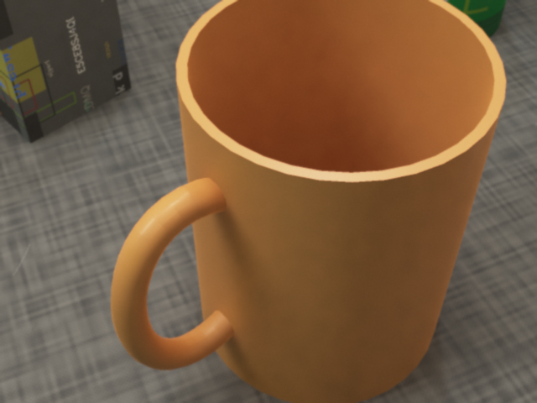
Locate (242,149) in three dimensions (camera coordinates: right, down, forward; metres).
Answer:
(-0.007, -0.013, 0.189)

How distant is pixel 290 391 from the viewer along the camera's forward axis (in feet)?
0.86

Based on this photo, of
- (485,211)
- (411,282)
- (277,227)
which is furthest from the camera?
(485,211)

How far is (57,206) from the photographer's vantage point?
328mm

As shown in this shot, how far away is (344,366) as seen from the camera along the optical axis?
24.7cm

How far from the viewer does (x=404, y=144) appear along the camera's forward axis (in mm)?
277

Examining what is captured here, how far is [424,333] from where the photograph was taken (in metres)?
0.26

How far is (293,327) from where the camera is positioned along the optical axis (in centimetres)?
23.2

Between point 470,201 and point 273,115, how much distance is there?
0.284 feet

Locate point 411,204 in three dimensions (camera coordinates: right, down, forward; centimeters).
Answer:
(3.6, 0.1, 19.2)

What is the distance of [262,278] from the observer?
0.721 ft

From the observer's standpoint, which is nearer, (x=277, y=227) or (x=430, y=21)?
(x=277, y=227)

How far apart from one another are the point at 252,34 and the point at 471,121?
7.4cm

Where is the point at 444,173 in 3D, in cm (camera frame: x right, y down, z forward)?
(4.3, -0.7, 19.0)

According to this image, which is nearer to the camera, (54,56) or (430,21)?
(430,21)

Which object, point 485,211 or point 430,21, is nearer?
point 430,21

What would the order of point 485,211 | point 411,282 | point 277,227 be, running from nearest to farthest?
point 277,227, point 411,282, point 485,211

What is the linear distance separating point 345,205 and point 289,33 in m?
0.09

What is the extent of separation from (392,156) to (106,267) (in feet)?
0.40

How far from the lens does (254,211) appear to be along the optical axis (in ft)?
0.66

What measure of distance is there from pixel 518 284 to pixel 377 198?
13.9 cm

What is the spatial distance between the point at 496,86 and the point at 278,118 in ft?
0.31

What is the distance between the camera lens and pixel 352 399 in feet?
0.87
